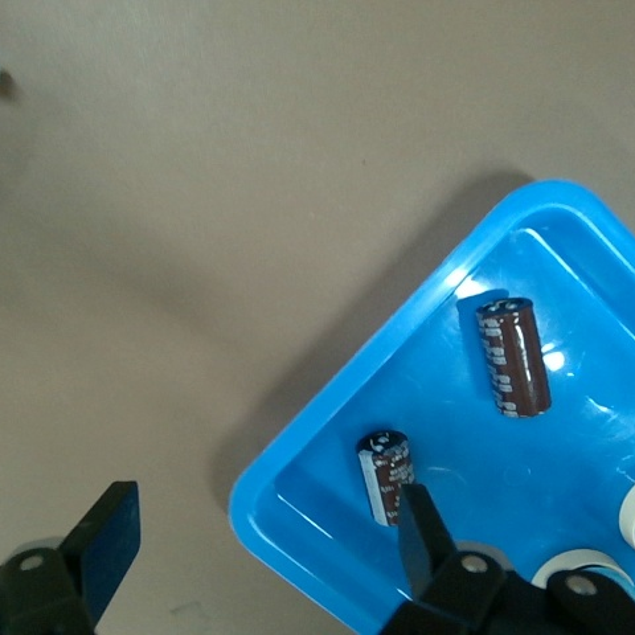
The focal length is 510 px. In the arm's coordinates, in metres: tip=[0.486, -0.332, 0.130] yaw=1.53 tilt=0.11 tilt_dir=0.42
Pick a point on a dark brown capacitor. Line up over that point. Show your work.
Dark brown capacitor: pixel (506, 320)
Going straight down, the gripper lands at: (270, 385)
Offset right in the picture ~ 0.124 m
Offset up in the picture ~ 0.040 m
Picture right, in the arm's axes = (cos(yaw), sin(yaw)) = (cos(1.53), sin(1.53)) = (0.041, 0.999)
Picture up, in the arm's axes = (-sin(yaw), cos(yaw)) = (-0.999, 0.041)
Move = offset right * picture right + offset up * picture up = 0.124 * (0.041, 0.999) + 0.040 * (-0.999, 0.041) = (-0.035, 0.126) m
New position = tip + move = (0.486, -0.332) + (-0.035, 0.126) = (0.451, -0.206) m
Distance to move = sqrt((-0.035)**2 + 0.126**2) = 0.131 m
Lined up before the move (within 0.02 m)? 0.131 >= 0.02, so no
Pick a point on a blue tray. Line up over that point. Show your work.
Blue tray: pixel (532, 488)
Going straight down, the gripper lands at: (270, 385)
Offset right in the picture ~ 0.161 m
Offset up in the picture ~ -0.073 m
Picture right, in the arm's axes = (cos(yaw), sin(yaw)) = (cos(1.53), sin(1.53)) = (0.041, 0.999)
Picture up, in the arm's axes = (-sin(yaw), cos(yaw)) = (-0.999, 0.041)
Move = offset right * picture right + offset up * picture up = 0.161 * (0.041, 0.999) + (-0.073) * (-0.999, 0.041) = (0.080, 0.158) m
New position = tip + move = (0.486, -0.332) + (0.080, 0.158) = (0.566, -0.174) m
Distance to move = sqrt(0.080**2 + 0.158**2) = 0.177 m
Lined up before the move (within 0.02 m)? 0.177 >= 0.02, so no
